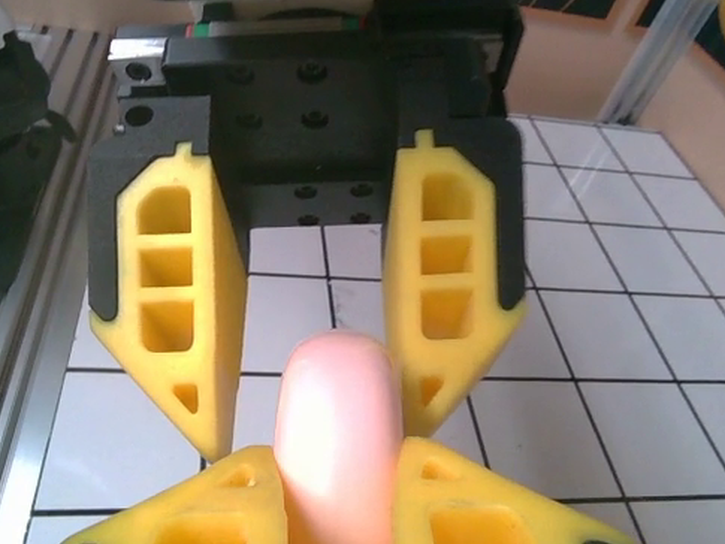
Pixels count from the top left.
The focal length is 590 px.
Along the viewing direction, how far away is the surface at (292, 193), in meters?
about 0.163 m
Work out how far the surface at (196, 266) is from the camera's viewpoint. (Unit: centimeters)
about 11.6 cm
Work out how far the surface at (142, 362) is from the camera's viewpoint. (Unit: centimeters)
about 11.4 cm
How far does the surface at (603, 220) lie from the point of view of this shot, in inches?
about 26.4 in
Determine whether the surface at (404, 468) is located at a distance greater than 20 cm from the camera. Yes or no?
no
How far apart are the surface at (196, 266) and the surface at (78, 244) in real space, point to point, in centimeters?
about 41.9 cm
